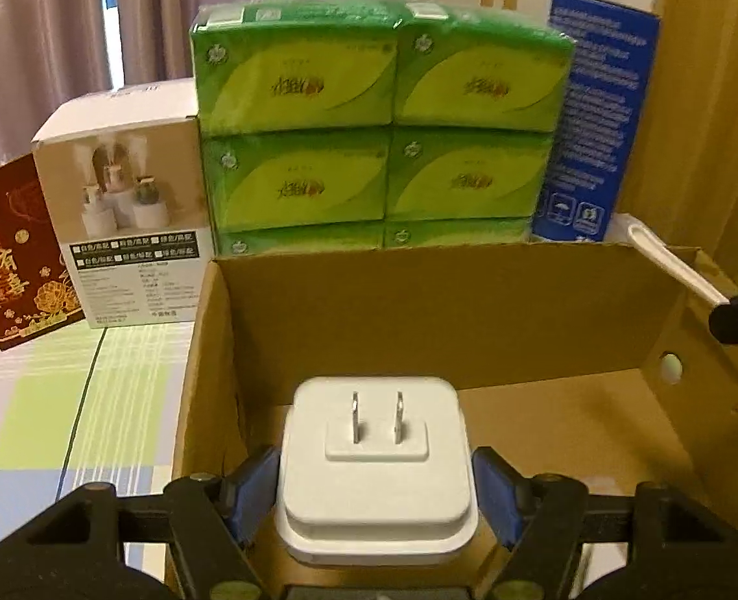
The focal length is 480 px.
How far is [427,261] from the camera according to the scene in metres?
0.275

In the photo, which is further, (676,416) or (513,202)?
(513,202)

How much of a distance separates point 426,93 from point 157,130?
0.615 feet

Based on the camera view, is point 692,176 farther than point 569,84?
Yes

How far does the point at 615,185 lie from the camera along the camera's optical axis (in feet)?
1.252

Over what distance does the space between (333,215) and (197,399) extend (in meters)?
0.220

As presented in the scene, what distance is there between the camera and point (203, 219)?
35.0cm

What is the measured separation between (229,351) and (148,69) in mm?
1101

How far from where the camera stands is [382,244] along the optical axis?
1.315 ft

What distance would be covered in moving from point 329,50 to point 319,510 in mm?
274

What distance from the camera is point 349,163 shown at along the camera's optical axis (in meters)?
0.346

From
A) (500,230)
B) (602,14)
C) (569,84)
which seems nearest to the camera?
(602,14)

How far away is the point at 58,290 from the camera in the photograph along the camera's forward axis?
366 millimetres

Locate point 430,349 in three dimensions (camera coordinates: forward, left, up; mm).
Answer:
(322, -41, -33)

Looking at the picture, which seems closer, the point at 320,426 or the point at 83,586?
the point at 83,586

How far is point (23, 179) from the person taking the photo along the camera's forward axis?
29.3cm

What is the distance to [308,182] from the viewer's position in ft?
1.148

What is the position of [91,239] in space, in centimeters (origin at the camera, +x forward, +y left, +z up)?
(33.7, 21.9, 5.1)

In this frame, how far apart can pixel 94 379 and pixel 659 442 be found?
1.502 feet

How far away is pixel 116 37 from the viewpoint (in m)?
0.969

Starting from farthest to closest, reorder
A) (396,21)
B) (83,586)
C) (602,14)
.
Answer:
(602,14) → (396,21) → (83,586)

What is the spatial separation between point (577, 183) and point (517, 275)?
6.69 inches

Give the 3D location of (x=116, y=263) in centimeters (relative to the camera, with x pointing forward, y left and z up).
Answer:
(35.5, 20.4, 3.2)
